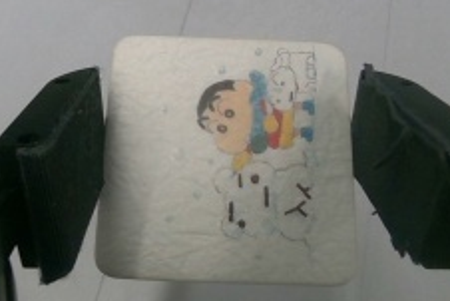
* **the card real width:** 2.0 in.
* **the card depth from viewpoint:** 3.4 in.
